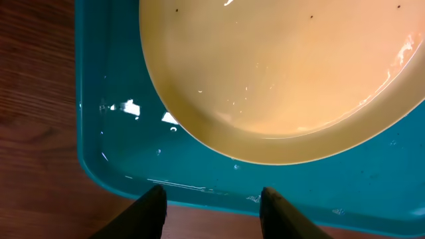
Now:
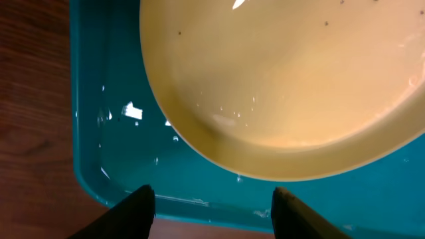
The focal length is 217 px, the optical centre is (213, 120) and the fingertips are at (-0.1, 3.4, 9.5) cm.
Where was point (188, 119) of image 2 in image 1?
[185, 106]
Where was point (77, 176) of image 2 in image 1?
[81, 162]
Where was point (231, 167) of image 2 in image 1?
[229, 154]
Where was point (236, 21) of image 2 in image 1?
[228, 15]
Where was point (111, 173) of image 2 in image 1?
[113, 161]
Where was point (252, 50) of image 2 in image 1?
[244, 42]
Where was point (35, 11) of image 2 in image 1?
[41, 4]
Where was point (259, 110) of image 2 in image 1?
[253, 99]
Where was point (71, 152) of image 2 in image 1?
[75, 140]
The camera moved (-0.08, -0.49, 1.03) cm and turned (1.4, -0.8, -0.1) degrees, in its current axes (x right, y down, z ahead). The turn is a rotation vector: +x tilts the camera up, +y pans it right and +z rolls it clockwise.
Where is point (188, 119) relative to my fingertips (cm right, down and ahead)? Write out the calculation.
Same point in image 1: (185, 106)
Lens distortion: small
Corrected for the turn = (185, 106) rotated by (-1.4, 0.8, 0.1) degrees = (188, 111)
Parallax in y = 111 - 119 = -8 px, too small to triangulate
Depth by eye: about 14.8 cm
Right of the camera = (x - centre x) * depth / focal length = (188 - 213) * 14.8 / 217 = -1.7 cm
Down from the camera = (y - centre y) * depth / focal length = (119 - 120) * 14.8 / 217 = -0.1 cm
Offset = (right, down, depth) - fingertips = (-1.7, -0.1, 14.8) - (-0.1, 3.4, 9.5) = (-1.6, -3.5, 5.3) cm
Is that point where the fingertips would close? no
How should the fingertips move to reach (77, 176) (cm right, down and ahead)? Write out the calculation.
Same point in image 1: (81, 162)
Lens distortion: small
Corrected for the turn = (81, 162) rotated by (-1.4, 0.8, 0.1) degrees = (84, 167)
Parallax in y = 167 - 176 = -9 px, too small to triangulate
Depth by eye: about 15.6 cm
Right of the camera = (x - centre x) * depth / focal length = (77 - 213) * 15.6 / 217 = -9.8 cm
Down from the camera = (y - centre y) * depth / focal length = (176 - 120) * 15.6 / 217 = 4.0 cm
Offset = (right, down, depth) - fingertips = (-9.8, 4.0, 15.6) - (-0.1, 3.4, 9.5) = (-9.7, 0.6, 6.1) cm
Is that point where the fingertips would close? no
